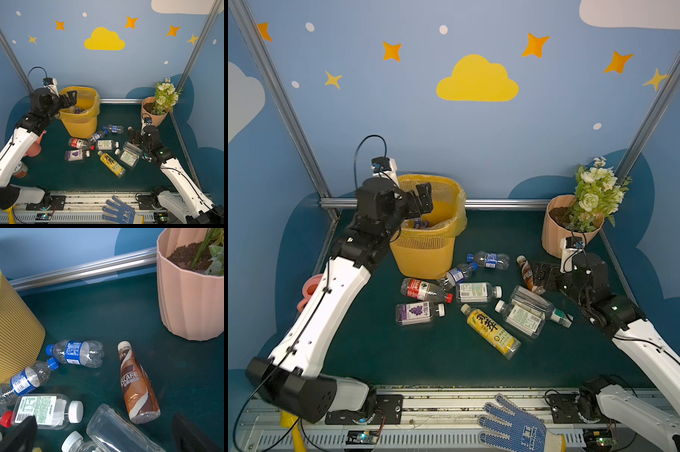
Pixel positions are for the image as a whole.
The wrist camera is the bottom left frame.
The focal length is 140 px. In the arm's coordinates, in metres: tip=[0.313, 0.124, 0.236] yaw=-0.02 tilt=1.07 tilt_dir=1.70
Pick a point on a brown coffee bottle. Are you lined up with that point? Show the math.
Brown coffee bottle: pixel (136, 383)
Where the gripper would land, going straight down: (124, 433)
Error right in the picture: about 0.032 m
Error up in the picture: about 0.075 m
Picture right, in the arm's axes = (cos(yaw), sin(yaw)) = (cos(-0.02), sin(-0.02)) = (1.000, -0.020)
Picture up, in the arm's axes = (-sin(yaw), cos(yaw)) = (0.020, 1.000)
Move = error right * picture right + error up * picture up = 0.032 * (1.000, -0.020) + 0.075 * (0.020, 1.000) = (0.034, 0.074) m
Goal = tip + move = (0.313, 0.124) + (0.034, 0.074) = (0.347, 0.198) m
Distance to move = sqrt(0.034^2 + 0.074^2) = 0.081 m
Lined up (within 0.02 m)? 0.081 >= 0.02, so no
